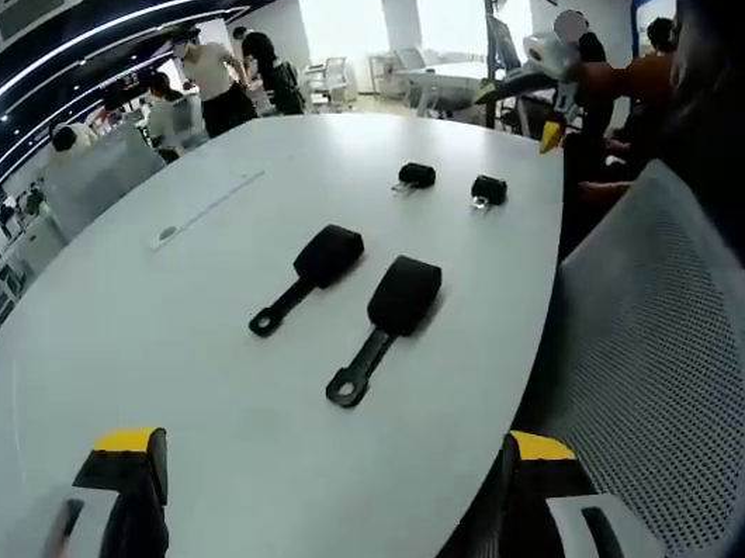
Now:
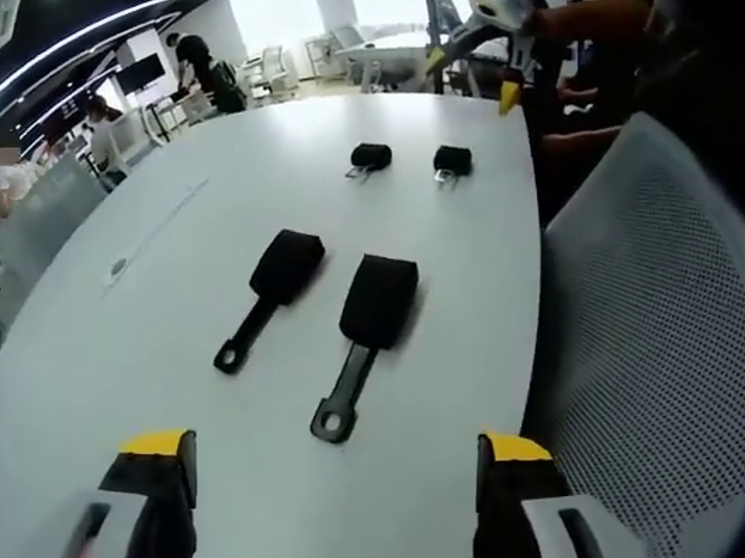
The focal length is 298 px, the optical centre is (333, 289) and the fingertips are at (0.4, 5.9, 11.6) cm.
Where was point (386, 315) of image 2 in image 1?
[408, 307]
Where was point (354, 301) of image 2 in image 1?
[383, 292]
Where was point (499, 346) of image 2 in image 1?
[504, 349]
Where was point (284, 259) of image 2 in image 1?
[327, 249]
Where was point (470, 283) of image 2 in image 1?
[486, 293]
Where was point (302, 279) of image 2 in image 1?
[341, 268]
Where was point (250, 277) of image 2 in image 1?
[295, 259]
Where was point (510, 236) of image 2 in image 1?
[529, 261]
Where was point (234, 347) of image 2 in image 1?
[269, 315]
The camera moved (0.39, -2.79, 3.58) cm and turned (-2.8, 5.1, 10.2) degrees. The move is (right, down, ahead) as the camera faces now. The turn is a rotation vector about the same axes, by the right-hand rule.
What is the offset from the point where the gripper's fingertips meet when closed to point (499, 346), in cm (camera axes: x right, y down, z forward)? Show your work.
Same point in image 1: (504, 349)
Lens distortion: significant, but it mostly cancels in the depth
Corrected for the turn = (504, 349) rotated by (2.8, -5.1, -10.2) degrees = (476, 304)
Shift in y = 304 − 346 = -42 px
Pixels from centre = 304 − 289 = 15 px
Depth = (focal length × move down − pixels from centre × move ahead) ÷ shift = (298 × (-2.79) − 15 × 3.58) ÷ (-42) = (-831.42 − 53.7) ÷ (-42) = -885.12 ÷ (-42) = 21.1 cm
Right of the camera ≈ 13.4 cm
Down from the camera ≈ 4.6 cm
Offset = (right, down, depth) − fingertips = (13.4, 4.6, 21.1) − (0.4, 5.9, 11.6) = (13.0, -1.3, 9.5) cm
Between the fingers? no
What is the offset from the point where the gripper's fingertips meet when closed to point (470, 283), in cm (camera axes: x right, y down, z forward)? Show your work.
Same point in image 1: (486, 293)
Lens distortion: significant, but it mostly cancels in the depth
Corrected for the turn = (486, 293) rotated by (2.8, -5.1, -10.2) degrees = (451, 255)
Shift in y = 255 − 283 = -28 px
Pixels from centre = 255 − 289 = -34 px
Depth = (focal length × move down − pixels from centre × move ahead) ÷ shift = (298 × (-2.79) − (-34) × 3.58) ÷ (-28) = (-831.42 − (-121.72)) ÷ (-28) = -709.7 ÷ (-28) = 25.3 cm
Right of the camera ≈ 12.6 cm
Down from the camera ≈ -0.6 cm
Offset = (right, down, depth) − fingertips = (12.6, -0.6, 25.3) − (0.4, 5.9, 11.6) = (12.2, -6.5, 13.7) cm
Between the fingers? no
